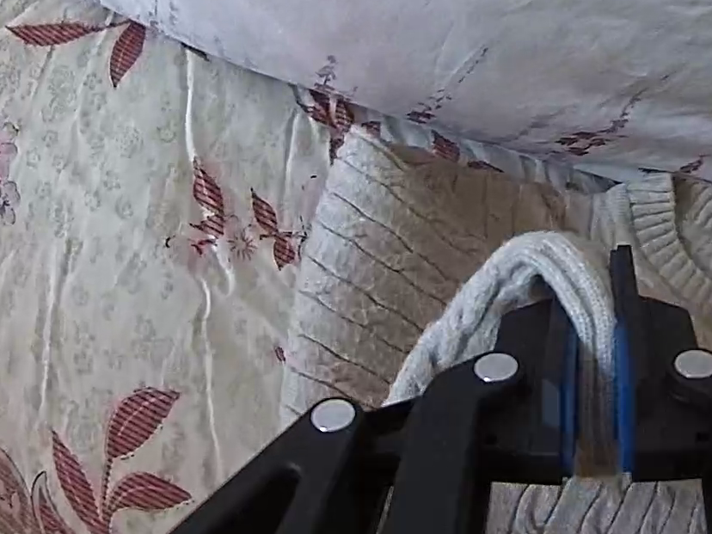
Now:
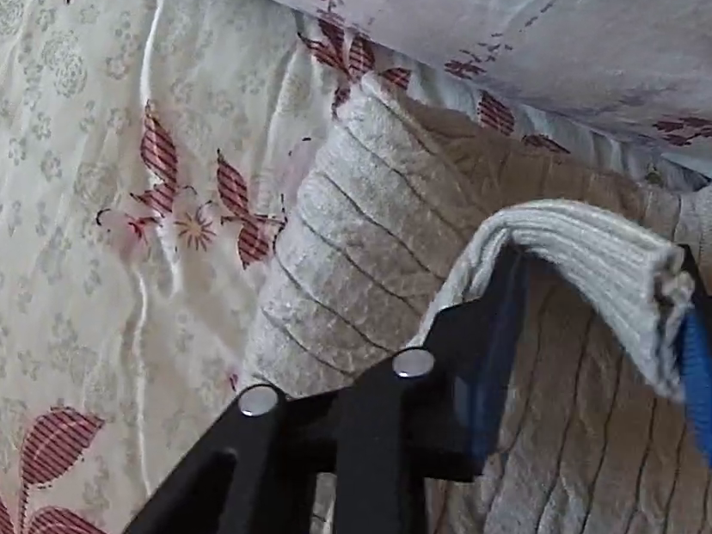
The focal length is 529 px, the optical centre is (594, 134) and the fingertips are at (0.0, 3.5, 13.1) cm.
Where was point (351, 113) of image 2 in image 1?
[347, 150]
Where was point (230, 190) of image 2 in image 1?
[263, 216]
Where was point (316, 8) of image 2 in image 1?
[314, 82]
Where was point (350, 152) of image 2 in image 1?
[351, 176]
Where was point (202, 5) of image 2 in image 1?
[223, 85]
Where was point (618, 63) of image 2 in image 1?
[522, 99]
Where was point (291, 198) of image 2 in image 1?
[308, 216]
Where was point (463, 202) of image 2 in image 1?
[428, 202]
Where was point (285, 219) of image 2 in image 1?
[305, 232]
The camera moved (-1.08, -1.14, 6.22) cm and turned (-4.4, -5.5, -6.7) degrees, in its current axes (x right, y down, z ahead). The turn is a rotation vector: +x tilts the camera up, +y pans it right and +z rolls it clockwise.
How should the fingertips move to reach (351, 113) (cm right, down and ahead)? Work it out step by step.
Same point in image 1: (347, 150)
Lens distortion: too large to triangulate
Depth ≈ 11.5 cm
Right of the camera ≈ -5.7 cm
Down from the camera ≈ -0.5 cm
Offset = (right, down, depth) - fingertips = (-5.7, -0.5, 11.5) - (0.0, 3.5, 13.1) = (-5.7, -4.0, -1.6) cm
Is that point where the fingertips would close? no
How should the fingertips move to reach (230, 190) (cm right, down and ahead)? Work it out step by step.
Same point in image 1: (263, 216)
Lens distortion: large, but it has little effect on this depth
With the camera's turn undone = (263, 216) rotated by (4.4, 5.5, 6.7) degrees = (327, 138)
Disparity in x = 327 - 230 = 97 px
Pixels from centre = 327 - 594 = -267 px
Depth = (focal length * move right - pixels from centre * move ahead) / disparity = (529 * (-1.08) - (-267) * 6.22) / 97 = (-571.32 - (-1660.74)) / 97 = 1089.42 / 97 = 11.2 cm
Right of the camera ≈ -9.3 cm
Down from the camera ≈ 1.4 cm
Offset = (right, down, depth) - fingertips = (-9.3, 1.4, 11.2) - (0.0, 3.5, 13.1) = (-9.3, -2.1, -1.9) cm
Is that point where the fingertips would close? no
